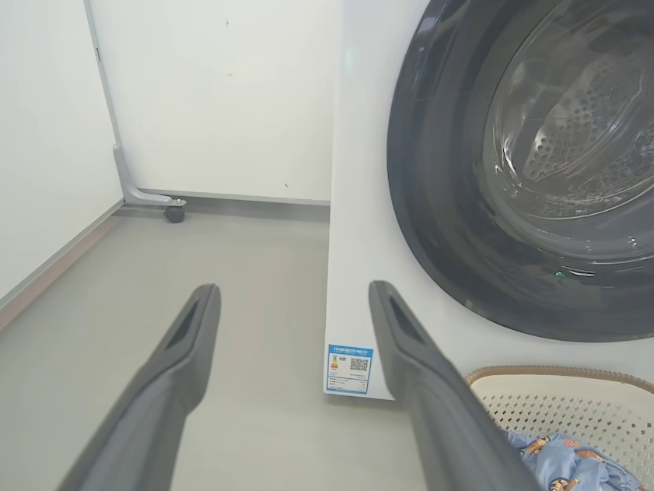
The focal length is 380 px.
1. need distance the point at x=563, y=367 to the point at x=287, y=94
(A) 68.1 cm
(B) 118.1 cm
(A) 68.1 cm
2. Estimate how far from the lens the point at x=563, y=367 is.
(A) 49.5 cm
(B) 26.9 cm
(A) 49.5 cm
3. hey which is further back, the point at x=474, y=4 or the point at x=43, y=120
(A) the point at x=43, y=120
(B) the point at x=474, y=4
(A) the point at x=43, y=120
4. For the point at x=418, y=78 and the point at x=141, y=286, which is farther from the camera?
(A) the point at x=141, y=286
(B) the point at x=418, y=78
(A) the point at x=141, y=286
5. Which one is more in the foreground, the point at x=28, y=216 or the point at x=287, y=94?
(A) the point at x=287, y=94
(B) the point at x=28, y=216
(B) the point at x=28, y=216
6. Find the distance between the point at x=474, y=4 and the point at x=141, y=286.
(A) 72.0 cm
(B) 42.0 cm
(A) 72.0 cm
